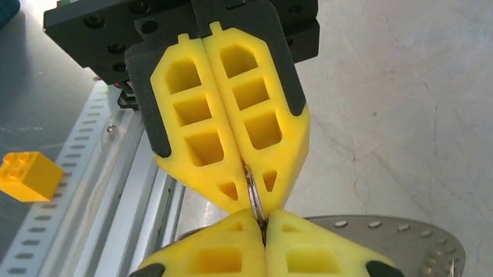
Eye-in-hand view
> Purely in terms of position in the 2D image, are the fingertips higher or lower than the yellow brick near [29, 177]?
The fingertips are lower in the 2D image.
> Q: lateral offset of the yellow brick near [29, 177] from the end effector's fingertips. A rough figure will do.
Probably 20 centimetres to the left.
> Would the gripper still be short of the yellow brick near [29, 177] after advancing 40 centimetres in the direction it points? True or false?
False
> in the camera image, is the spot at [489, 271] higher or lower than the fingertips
The spot at [489, 271] is lower in the camera image.
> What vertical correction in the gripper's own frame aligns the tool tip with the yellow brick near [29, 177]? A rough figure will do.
Go 11 centimetres down.
